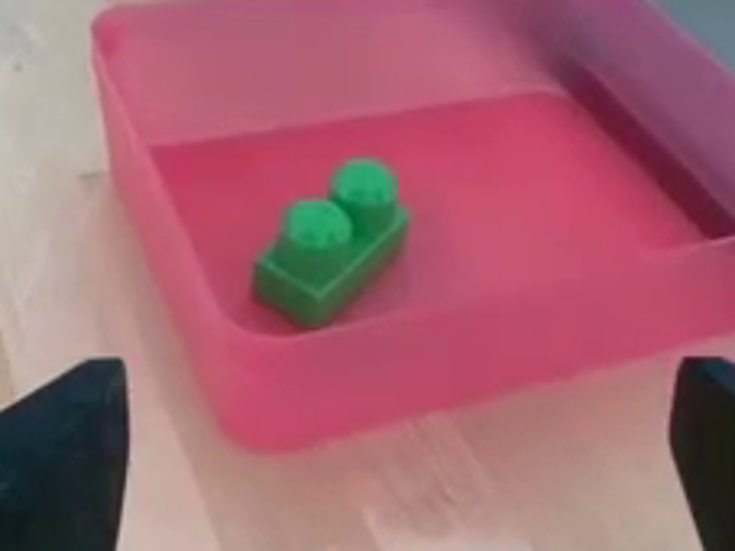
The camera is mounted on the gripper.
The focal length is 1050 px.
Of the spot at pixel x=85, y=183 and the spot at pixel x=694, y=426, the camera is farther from the spot at pixel x=85, y=183.
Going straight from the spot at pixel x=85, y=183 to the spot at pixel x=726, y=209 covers 0.266 m.
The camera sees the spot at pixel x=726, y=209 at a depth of 0.451 m.
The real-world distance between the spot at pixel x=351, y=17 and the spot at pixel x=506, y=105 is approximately 0.098 m.
